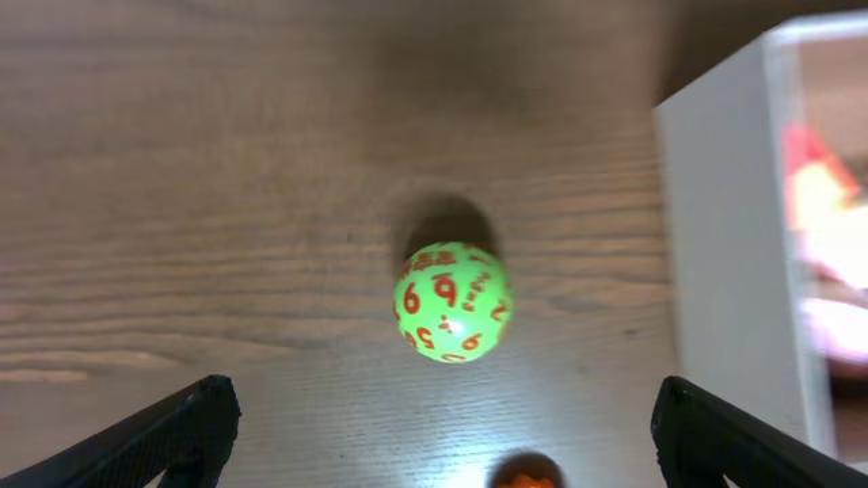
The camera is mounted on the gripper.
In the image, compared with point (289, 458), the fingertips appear higher.
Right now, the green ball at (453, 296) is 12 cm from the gripper tips.
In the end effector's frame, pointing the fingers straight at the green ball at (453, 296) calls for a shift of 1 cm right and 5 cm down.
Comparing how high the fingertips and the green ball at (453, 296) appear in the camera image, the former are lower.
